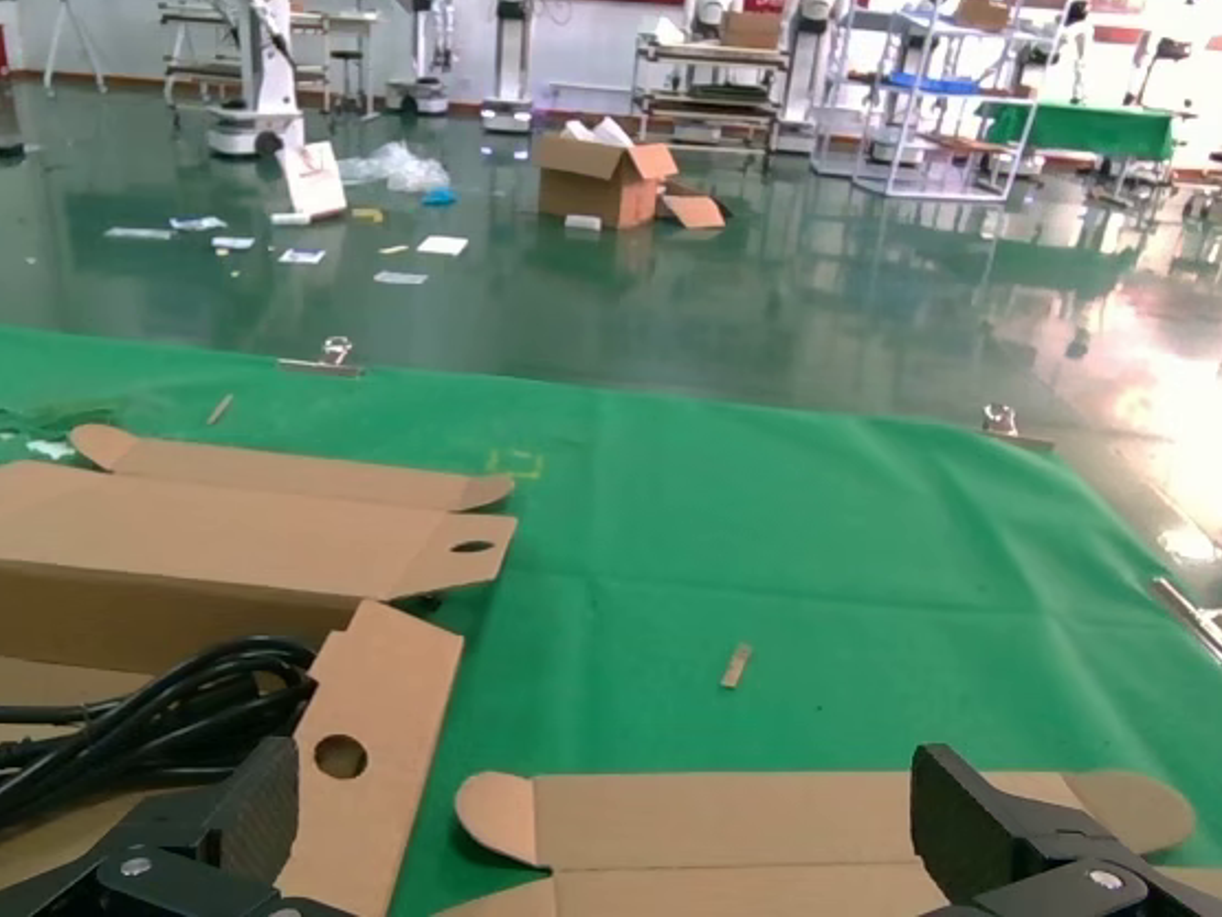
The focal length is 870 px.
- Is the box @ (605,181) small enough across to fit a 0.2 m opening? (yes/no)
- no
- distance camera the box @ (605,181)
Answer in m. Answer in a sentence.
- I'd say 4.03 m.
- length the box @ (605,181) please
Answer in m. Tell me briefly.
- Roughly 0.55 m.
